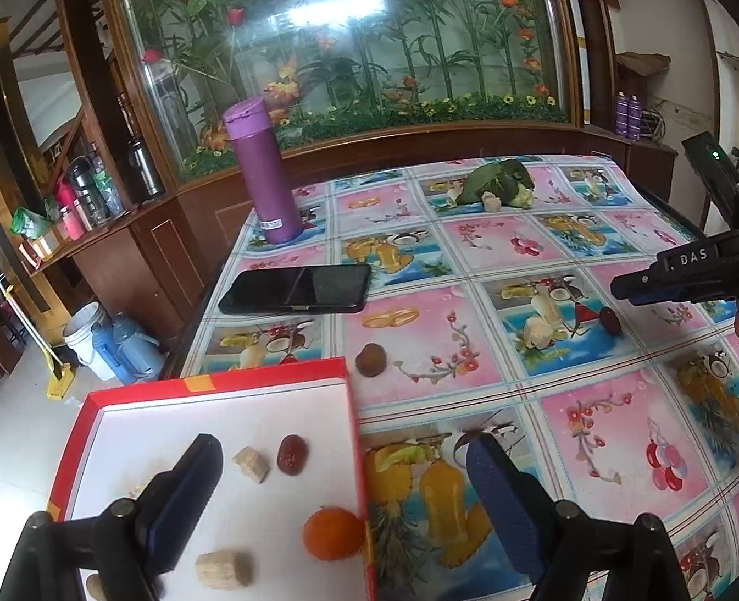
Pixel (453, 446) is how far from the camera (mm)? About 209 mm
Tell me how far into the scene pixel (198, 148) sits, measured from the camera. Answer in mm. About 1210 mm
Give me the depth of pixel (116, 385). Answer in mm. About 1391 mm
